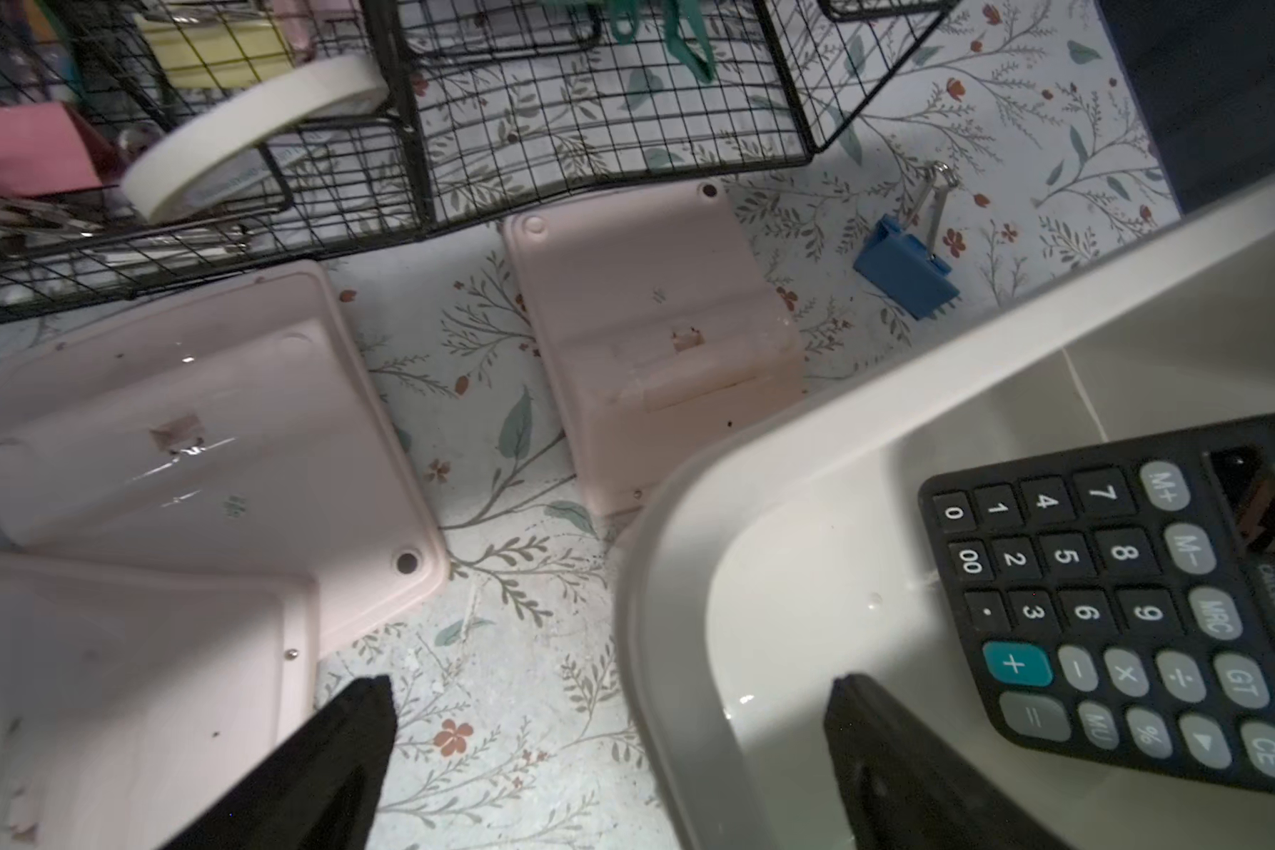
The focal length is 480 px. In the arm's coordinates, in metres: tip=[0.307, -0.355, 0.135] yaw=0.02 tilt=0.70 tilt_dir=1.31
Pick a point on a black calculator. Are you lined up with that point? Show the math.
Black calculator: at (1111, 554)
Going straight down, the gripper lands at: (540, 609)
Offset right in the image ~ 0.203 m
Offset up in the image ~ 0.022 m
Image right, in the arm's axes = (cos(yaw), sin(yaw)) = (cos(0.02), sin(0.02)) = (1.000, 0.020)
Image up, in the arm's axes = (-sin(yaw), cos(yaw)) = (-0.020, 1.000)
Move = offset right * image right + offset up * image up = 0.203 * (1.000, 0.020) + 0.022 * (-0.020, 1.000) = (0.203, 0.026) m
Target = tip + move = (0.307, -0.355) + (0.203, 0.026) = (0.510, -0.329) m
Distance to move = sqrt(0.203**2 + 0.026**2) = 0.205 m
Lined up (within 0.02 m)? 0.205 >= 0.02, so no
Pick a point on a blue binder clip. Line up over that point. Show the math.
Blue binder clip: at (897, 262)
Going straight down, the gripper lands at: (540, 609)
Offset right in the image ~ 0.187 m
Offset up in the image ~ 0.164 m
Image right, in the arm's axes = (cos(yaw), sin(yaw)) = (cos(0.02), sin(0.02)) = (1.000, 0.020)
Image up, in the arm's axes = (-sin(yaw), cos(yaw)) = (-0.020, 1.000)
Move = offset right * image right + offset up * image up = 0.187 * (1.000, 0.020) + 0.164 * (-0.020, 1.000) = (0.184, 0.168) m
Target = tip + move = (0.307, -0.355) + (0.184, 0.168) = (0.491, -0.187) m
Distance to move = sqrt(0.184**2 + 0.168**2) = 0.249 m
Lined up before moving (within 0.02 m)? 0.249 >= 0.02, so no
